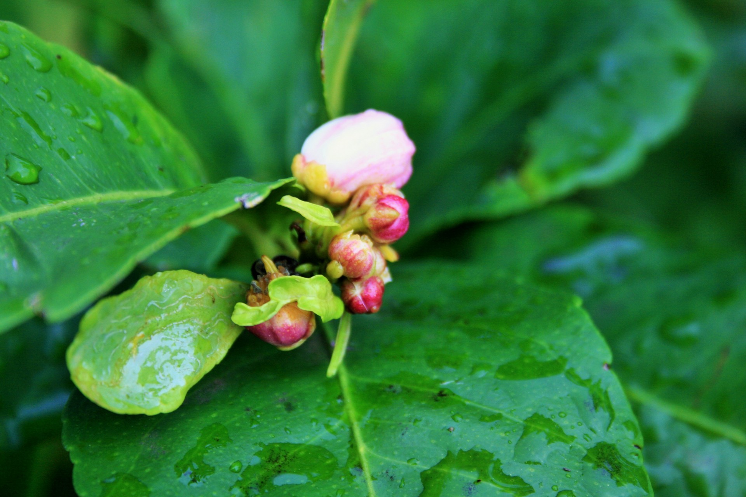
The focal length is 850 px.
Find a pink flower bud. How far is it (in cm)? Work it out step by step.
Position in the image: (355, 155)
Endpoints: (292, 173), (410, 140)
Apparent size = sqrt((410 - 292)^2 + (173 - 140)^2) = 123 px
True size ≈ 2.0 cm
Distance from the camera = focal length * true size / apparent size = 850 * 2.0 / 123 = 13.8 cm
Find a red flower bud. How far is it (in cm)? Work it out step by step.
Position in the image: (285, 318)
Endpoints: (261, 259), (295, 346)
Apparent size = sqrt((295 - 261)^2 + (346 - 259)^2) = 93 px
True size ≈ 1.4 cm
Distance from the camera = focal length * true size / apparent size = 850 * 1.4 / 93 = 12.8 cm
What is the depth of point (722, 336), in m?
0.177
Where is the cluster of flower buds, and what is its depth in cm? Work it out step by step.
Position in the image: (361, 217)
Endpoints: (287, 346), (386, 114)
Apparent size = sqrt((386 - 287)^2 + (346 - 114)^2) = 252 px
True size ≈ 4.0 cm
Distance from the camera = focal length * true size / apparent size = 850 * 4.0 / 252 = 13.5 cm
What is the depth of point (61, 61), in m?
0.127
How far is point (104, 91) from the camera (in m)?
0.133
